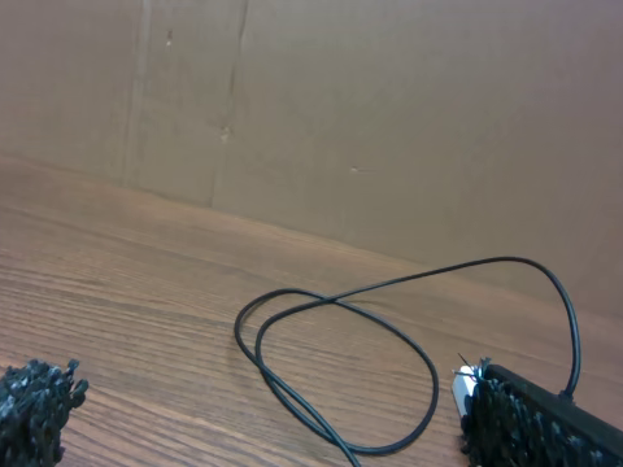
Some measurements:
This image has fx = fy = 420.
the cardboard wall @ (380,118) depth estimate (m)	0.581
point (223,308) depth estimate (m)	0.424
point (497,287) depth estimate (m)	0.639
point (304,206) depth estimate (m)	0.632
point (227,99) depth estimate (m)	0.585
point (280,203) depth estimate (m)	0.633
